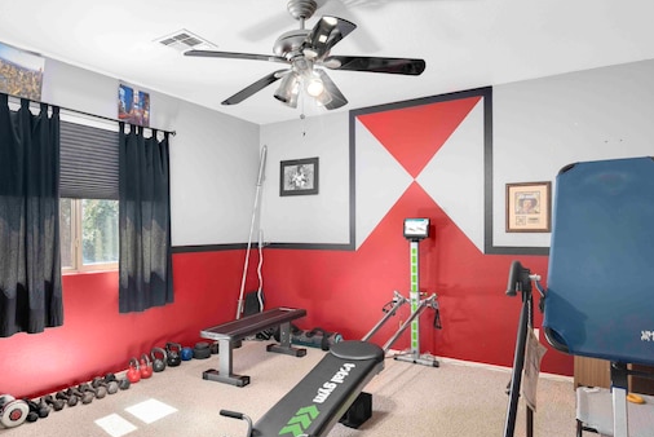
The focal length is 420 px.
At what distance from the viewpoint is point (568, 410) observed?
10.2ft

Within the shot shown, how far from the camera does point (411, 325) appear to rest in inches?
165

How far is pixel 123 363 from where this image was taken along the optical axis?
3.61m

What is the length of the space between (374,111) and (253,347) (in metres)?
2.90

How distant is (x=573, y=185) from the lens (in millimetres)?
1660

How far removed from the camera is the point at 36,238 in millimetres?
2913

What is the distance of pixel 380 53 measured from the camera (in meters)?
3.19

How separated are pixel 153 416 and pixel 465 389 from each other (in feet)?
7.91

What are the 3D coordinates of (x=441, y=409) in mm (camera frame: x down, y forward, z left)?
(1381, 3061, -821)

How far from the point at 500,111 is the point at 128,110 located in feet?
11.2

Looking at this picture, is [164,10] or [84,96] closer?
[164,10]

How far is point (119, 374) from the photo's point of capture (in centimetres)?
355

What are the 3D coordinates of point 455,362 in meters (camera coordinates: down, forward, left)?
(1.40, 4.13, -1.24)

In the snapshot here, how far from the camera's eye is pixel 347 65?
2.42m

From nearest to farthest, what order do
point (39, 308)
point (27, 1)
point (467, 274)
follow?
point (27, 1) < point (39, 308) < point (467, 274)

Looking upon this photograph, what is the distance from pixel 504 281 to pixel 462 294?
0.40m

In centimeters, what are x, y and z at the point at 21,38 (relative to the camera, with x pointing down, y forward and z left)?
(-125, 277, 212)

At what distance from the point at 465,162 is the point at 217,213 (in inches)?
106

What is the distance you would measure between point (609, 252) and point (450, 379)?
95.9 inches

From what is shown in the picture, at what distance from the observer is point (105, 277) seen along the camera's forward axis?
11.4 ft

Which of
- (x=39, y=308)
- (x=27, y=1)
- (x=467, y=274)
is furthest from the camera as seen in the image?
(x=467, y=274)

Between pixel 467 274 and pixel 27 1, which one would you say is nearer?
pixel 27 1
